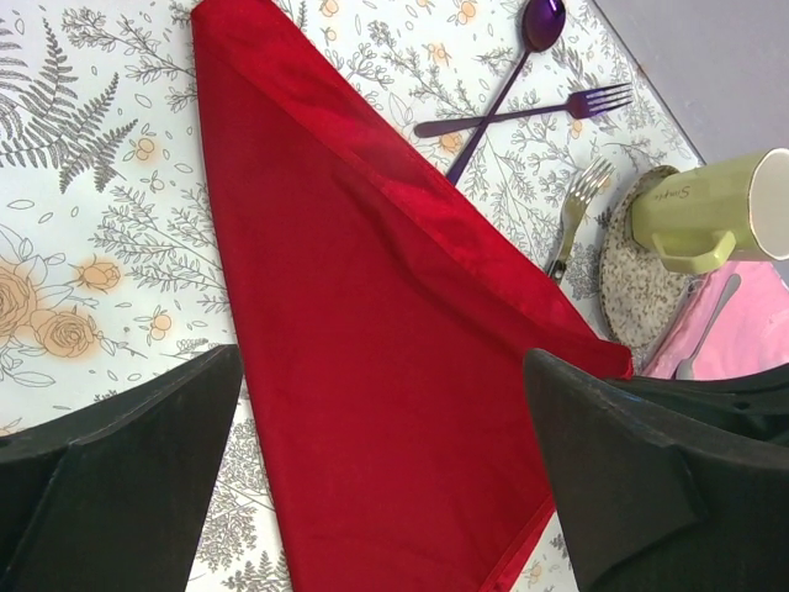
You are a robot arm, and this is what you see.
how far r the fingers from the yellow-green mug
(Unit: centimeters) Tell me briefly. 34.2 cm, roughly.
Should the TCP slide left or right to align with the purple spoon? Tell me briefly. Should be right.
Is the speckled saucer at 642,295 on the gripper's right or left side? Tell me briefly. Confirmed: right.
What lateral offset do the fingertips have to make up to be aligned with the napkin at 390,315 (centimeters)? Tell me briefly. 0.4 cm to the right, more or less.
